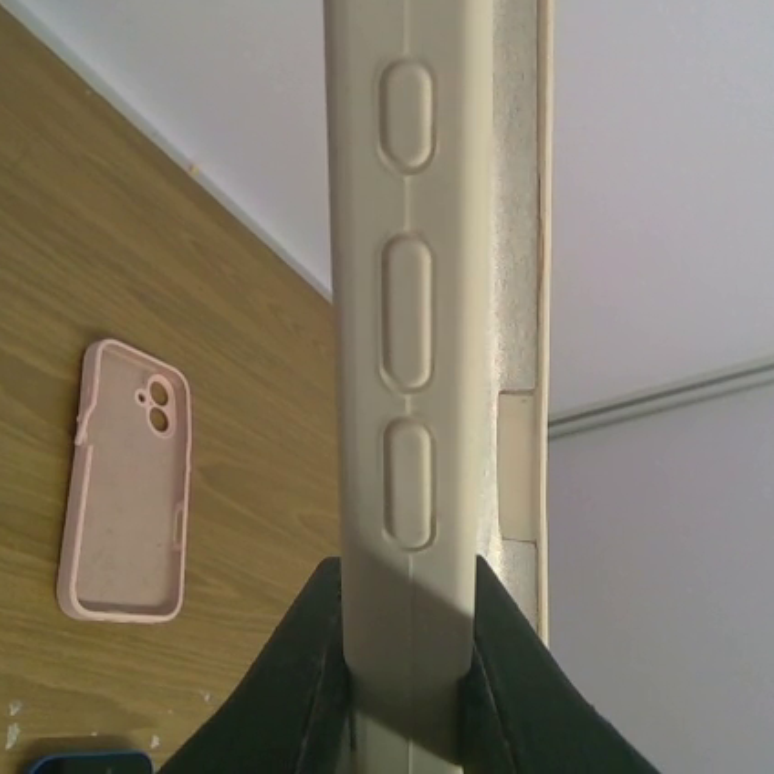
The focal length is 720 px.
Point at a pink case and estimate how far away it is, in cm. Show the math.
Location: (121, 564)
Edges: (116, 620), (147, 357)
Size in pixels = √((147 − 116)² + (620 − 357)²) = 265 px
Actual size ≈ 15.2 cm
Depth = focal length × actual size / size in pixels = 720 × 15.2 / 265 = 41.3 cm
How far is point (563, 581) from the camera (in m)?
0.93
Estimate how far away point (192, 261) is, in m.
0.52
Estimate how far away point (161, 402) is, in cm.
44.2
